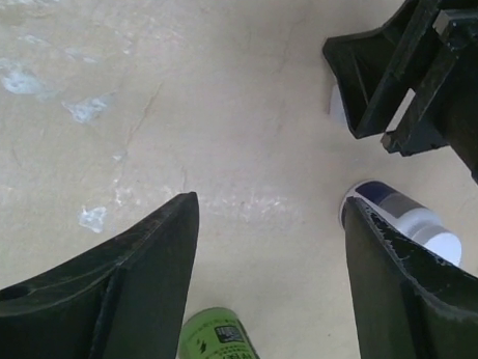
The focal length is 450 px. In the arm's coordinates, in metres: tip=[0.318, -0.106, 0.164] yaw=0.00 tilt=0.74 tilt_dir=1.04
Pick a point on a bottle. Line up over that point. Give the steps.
Bottle: pixel (414, 219)
Going straight down, the gripper lands at: (179, 118)
Offset right in the image: about 0.138 m
Offset up in the image: about -0.067 m
Image right, in the arm's axes = (cos(yaw), sin(yaw)) = (cos(0.00), sin(0.00)) = (1.000, 0.000)
Image up, in the arm's axes = (-sin(yaw), cos(yaw)) = (0.000, 1.000)
Move = offset right * image right + offset up * image up = 0.138 * (1.000, 0.000) + (-0.067) * (0.000, 1.000) = (0.138, -0.067) m
New position = tip + move = (0.318, -0.106) + (0.138, -0.067) = (0.456, -0.173) m
Distance to move = sqrt(0.138^2 + (-0.067)^2) = 0.153 m
Lined up before the move (within 0.02 m)? 0.153 >= 0.02, so no
